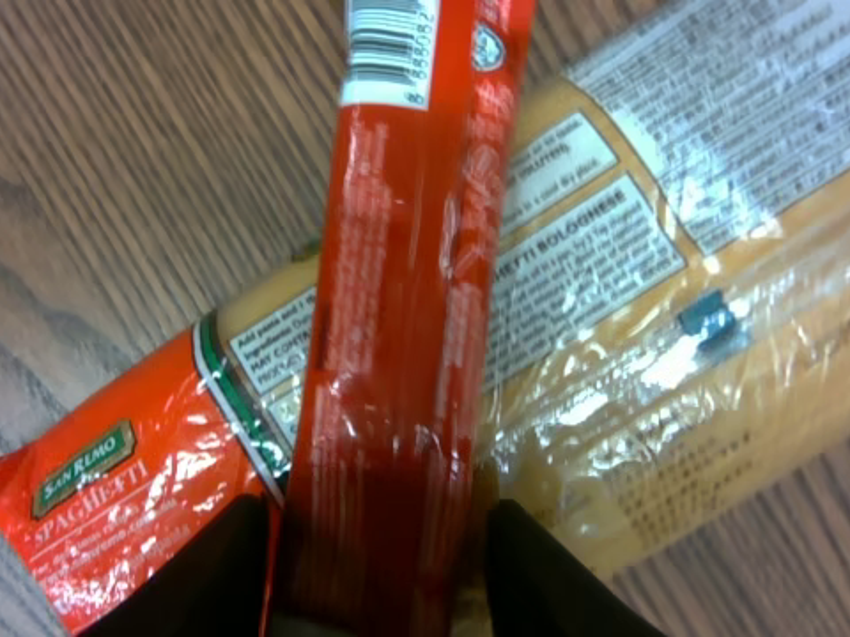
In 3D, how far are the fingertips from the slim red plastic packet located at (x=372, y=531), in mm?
10 mm away.
